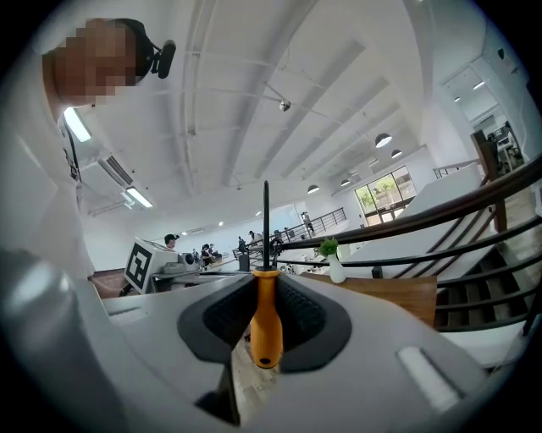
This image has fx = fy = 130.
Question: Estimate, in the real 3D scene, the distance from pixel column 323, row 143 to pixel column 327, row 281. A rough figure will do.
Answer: Approx. 4.9 m

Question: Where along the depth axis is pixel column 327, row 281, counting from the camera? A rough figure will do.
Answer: Approx. 0.8 m

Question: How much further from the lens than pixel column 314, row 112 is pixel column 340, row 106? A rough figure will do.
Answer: Approx. 0.6 m

